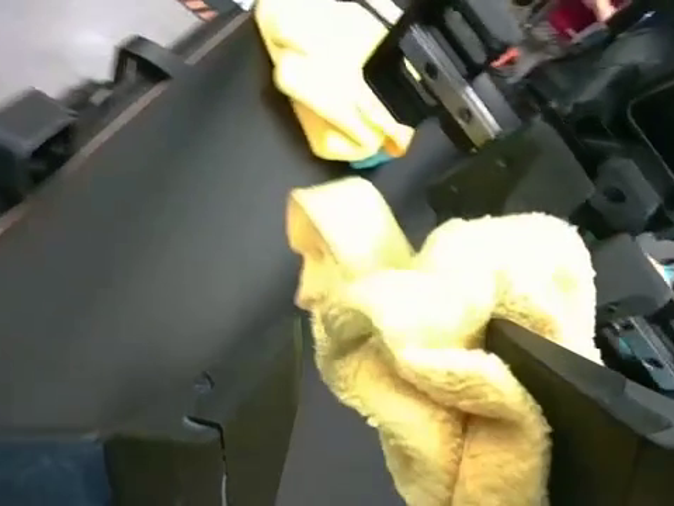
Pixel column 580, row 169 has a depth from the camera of 14.3 cm.
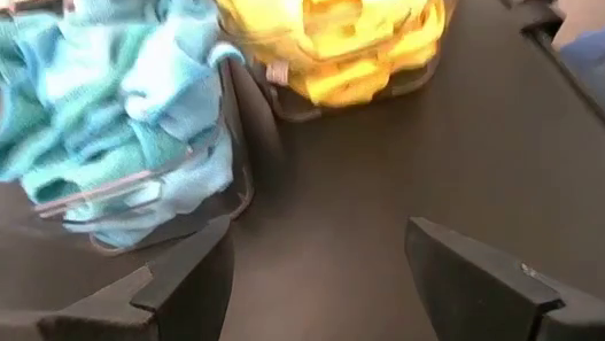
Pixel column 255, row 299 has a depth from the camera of 25.9 cm.
